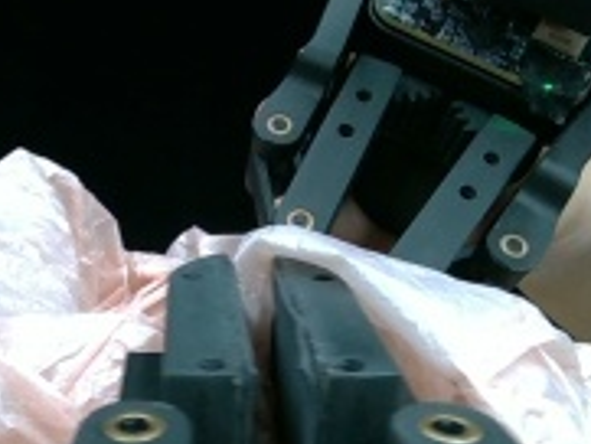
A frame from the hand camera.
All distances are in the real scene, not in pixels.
Input: Estimate the distance that separates the spot at [204, 184] and the spot at [295, 27].
Output: ~0.33 m
Input: Is the camera closer to the spot at [177, 145] than to the spot at [543, 115]? Write 1 for yes and 0 for no.
Output: 0
Input: Can you tell how far the spot at [465, 63] is from the camera?
Output: ~0.17 m
Input: Less than 0.5 m between the lens and the spot at [24, 24]? Write 1 for yes and 0 for no.
Output: 0
Input: Quick one: depth of the spot at [158, 207]?
Output: ~1.35 m
Input: Depth-wise, which is further back, the spot at [295, 27] or the spot at [204, 184]?
Output: the spot at [204, 184]
Input: Estimate the real-world distance between the spot at [177, 145] and the spot at [158, 207].
Output: ~0.14 m
